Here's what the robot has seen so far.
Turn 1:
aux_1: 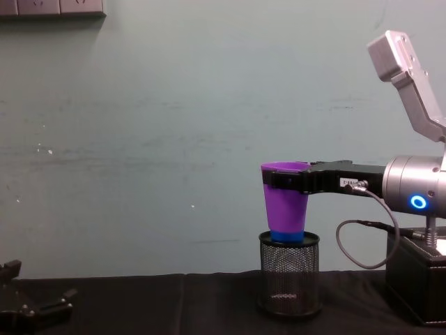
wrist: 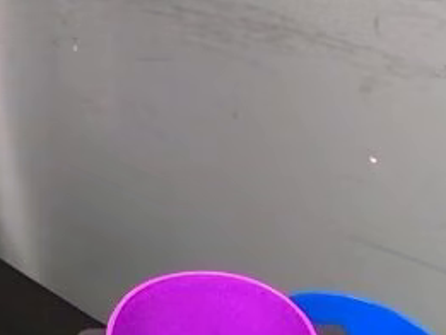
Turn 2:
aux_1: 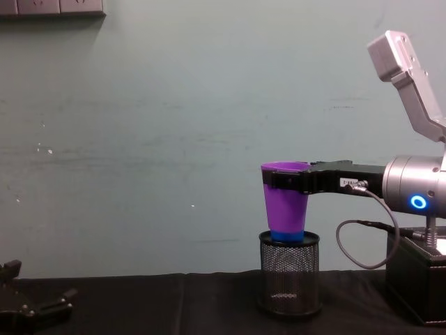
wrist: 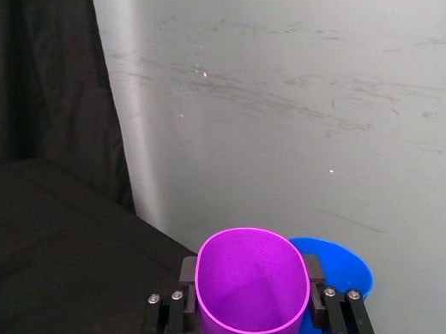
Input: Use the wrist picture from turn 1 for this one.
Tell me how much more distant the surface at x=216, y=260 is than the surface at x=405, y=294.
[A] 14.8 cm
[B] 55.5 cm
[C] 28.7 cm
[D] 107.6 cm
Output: [A]
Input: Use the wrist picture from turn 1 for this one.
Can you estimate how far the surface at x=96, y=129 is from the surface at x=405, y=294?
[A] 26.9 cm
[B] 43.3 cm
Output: [B]
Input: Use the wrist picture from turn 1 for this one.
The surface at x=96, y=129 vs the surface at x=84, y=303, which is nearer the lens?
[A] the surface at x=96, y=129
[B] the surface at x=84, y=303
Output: [A]
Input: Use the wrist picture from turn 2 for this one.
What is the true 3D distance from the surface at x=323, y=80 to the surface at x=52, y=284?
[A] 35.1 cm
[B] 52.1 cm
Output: [B]
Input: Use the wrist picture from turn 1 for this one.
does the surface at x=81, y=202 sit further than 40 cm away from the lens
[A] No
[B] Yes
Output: [B]
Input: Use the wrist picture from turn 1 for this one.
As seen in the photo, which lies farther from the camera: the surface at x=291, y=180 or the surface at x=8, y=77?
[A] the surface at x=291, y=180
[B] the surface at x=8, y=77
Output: [B]
